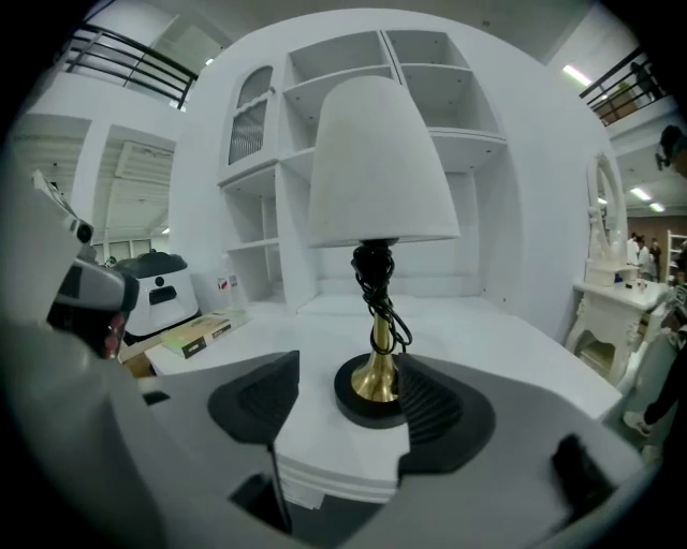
The Euclidean distance from the table lamp seen at (377, 194) to pixel (383, 345) measures 168 millimetres.
Between the table lamp seen at (377, 194) and pixel (479, 361), the one more in the foreground is the table lamp seen at (377, 194).
When pixel (435, 262) and pixel (280, 270) are compared by distance to the camera, the closer is pixel (435, 262).
Relative to the camera, pixel (383, 345) sits at a depth of 187 millimetres.
